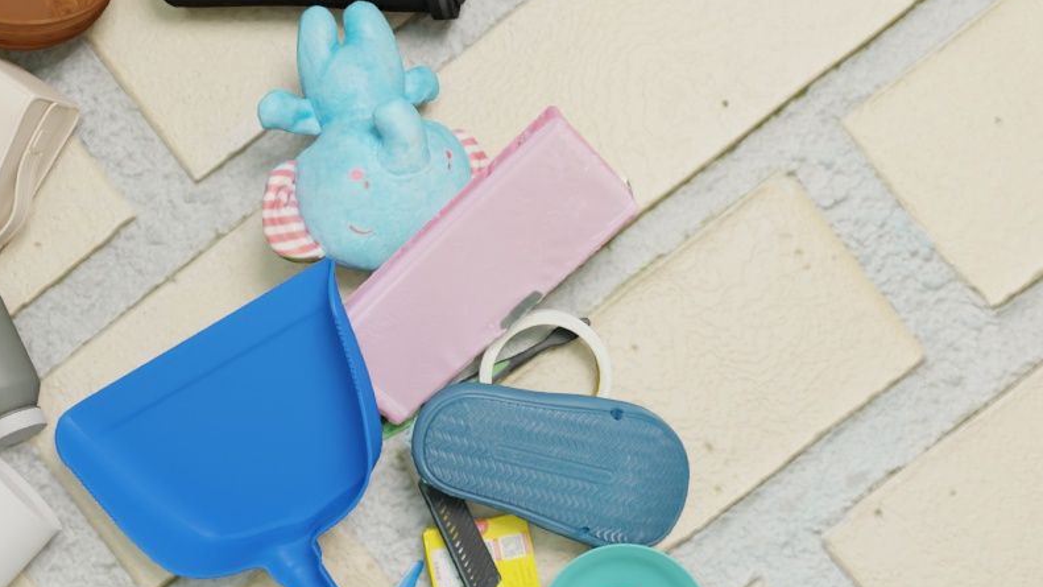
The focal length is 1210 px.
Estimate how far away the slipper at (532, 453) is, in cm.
83.7
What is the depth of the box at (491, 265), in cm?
81.7
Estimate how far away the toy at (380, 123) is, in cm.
81.9
